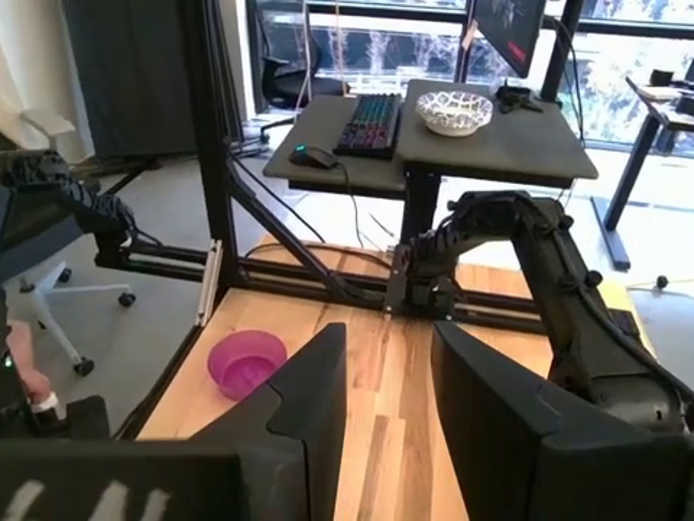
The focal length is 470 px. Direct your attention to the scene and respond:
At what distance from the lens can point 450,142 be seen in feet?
3.927

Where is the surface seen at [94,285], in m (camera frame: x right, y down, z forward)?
(-1.187, 0.119, 2.197)

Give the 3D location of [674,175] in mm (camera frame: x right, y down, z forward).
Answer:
(2556, -660, 3610)

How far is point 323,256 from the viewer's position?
100.7cm

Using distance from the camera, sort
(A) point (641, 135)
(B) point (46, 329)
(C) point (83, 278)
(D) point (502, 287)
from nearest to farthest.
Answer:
(D) point (502, 287) < (B) point (46, 329) < (C) point (83, 278) < (A) point (641, 135)

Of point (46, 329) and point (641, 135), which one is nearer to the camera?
point (46, 329)

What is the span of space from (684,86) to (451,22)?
1.657 meters

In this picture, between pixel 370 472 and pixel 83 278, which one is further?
pixel 83 278

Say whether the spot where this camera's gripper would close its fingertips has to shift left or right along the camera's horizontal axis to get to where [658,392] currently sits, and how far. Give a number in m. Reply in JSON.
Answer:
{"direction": "right", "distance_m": 0.217}

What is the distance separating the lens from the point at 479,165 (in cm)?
109.7

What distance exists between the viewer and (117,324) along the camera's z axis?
2009mm

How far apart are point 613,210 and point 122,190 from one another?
3093 mm

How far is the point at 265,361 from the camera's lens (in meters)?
0.763

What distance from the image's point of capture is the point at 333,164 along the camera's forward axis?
1.213m

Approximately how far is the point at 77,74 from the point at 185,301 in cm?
189.8

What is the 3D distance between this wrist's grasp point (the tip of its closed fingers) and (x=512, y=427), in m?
0.047

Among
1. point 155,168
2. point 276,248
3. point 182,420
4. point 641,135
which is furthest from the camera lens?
point 155,168

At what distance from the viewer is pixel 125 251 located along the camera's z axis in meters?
0.962

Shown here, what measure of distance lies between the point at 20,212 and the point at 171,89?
1.775 meters

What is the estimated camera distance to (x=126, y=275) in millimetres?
2285

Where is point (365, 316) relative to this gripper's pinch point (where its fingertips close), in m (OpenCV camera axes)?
(0.023, 0.084, 0.761)

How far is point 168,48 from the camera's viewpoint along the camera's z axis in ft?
9.685

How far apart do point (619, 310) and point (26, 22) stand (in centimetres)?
319.9

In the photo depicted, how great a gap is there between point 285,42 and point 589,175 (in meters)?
3.121

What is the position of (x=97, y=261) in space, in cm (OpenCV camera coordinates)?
(-51.1, 0.1, 95.7)

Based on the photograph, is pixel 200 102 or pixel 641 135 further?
pixel 641 135

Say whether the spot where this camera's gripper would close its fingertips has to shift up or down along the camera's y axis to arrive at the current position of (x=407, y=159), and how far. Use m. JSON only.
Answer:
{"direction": "up", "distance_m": 0.260}
